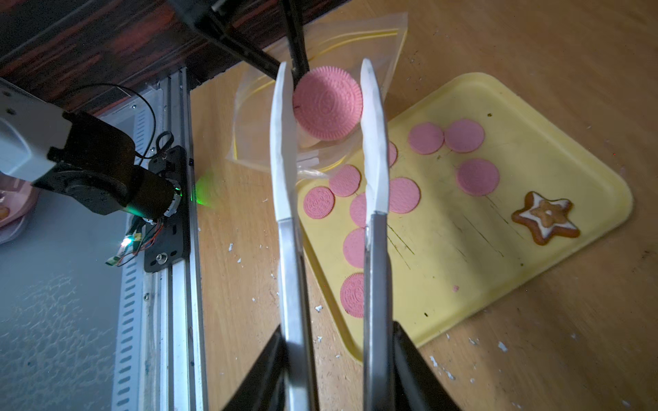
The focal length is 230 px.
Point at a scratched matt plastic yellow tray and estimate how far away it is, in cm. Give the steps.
Location: (458, 243)
Edge pixels: (419, 101), (528, 280)
Size in pixels = √((528 - 419)² + (280 - 101)²) = 210 px
True size ≈ 22.6 cm
Depth = focal length × true size / size in pixels = 230 × 22.6 / 210 = 24.8 cm
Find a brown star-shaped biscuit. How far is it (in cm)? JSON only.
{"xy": [542, 216], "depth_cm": 22.4}
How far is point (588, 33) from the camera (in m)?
0.284
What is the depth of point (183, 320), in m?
0.303
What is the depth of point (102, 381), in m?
0.303
